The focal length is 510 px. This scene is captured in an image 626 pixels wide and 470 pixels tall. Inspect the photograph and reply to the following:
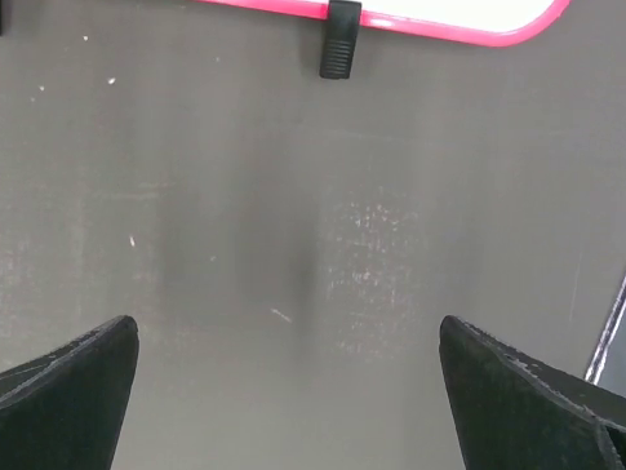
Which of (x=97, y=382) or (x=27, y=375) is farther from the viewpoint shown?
(x=97, y=382)

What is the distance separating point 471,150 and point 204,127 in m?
0.129

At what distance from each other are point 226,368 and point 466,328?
14.0 centimetres

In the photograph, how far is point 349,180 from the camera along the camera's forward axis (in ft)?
0.799

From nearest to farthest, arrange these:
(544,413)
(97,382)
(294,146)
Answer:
(544,413), (97,382), (294,146)

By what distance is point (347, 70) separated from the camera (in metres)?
0.220

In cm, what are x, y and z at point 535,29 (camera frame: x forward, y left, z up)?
(21.4, -9.2, 8.5)

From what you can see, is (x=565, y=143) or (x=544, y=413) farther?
(x=565, y=143)

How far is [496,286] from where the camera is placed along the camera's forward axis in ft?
0.846

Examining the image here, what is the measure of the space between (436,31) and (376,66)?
3.5cm

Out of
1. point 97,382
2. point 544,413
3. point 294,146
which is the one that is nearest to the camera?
point 544,413

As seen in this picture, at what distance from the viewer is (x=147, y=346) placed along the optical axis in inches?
9.36

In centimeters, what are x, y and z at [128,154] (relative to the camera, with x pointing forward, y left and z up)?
(22.9, 8.4, 3.7)

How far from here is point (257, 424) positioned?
248 mm

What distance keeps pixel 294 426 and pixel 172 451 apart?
6.2 cm

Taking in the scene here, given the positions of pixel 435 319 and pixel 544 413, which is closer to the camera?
pixel 544 413

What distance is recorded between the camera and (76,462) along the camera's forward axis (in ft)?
0.338

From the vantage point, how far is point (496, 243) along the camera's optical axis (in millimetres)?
256

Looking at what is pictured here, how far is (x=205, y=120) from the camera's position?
0.232 meters

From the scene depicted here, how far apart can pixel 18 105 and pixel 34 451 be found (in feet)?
0.605

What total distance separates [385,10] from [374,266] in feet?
0.373

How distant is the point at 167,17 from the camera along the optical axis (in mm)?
226

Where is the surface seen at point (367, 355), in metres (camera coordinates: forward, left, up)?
(0.252, -0.027, -0.061)
